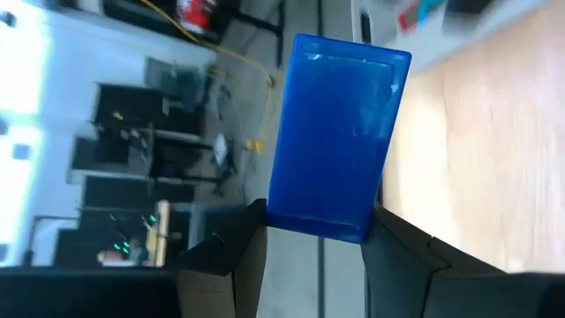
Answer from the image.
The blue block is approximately 3.3 centimetres in width.
